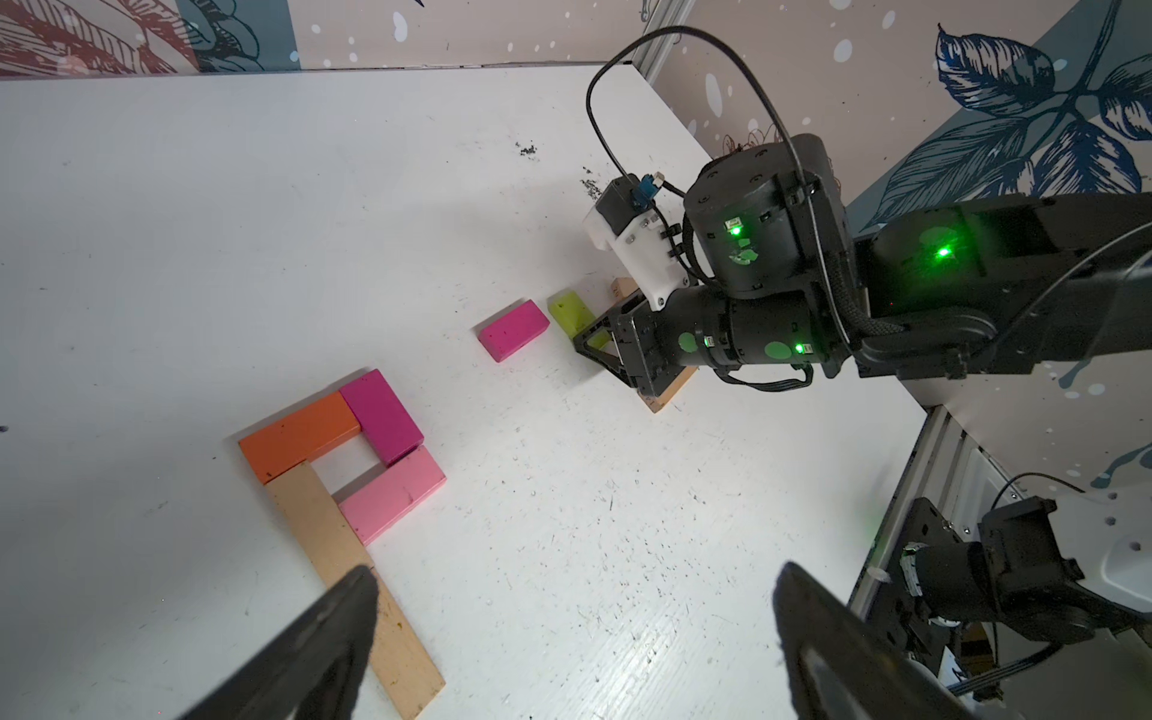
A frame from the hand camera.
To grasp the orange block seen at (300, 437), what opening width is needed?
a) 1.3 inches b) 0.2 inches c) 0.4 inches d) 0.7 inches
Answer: a
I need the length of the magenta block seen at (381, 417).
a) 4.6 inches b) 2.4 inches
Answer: b
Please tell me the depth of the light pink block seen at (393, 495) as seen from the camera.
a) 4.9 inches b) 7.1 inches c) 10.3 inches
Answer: c
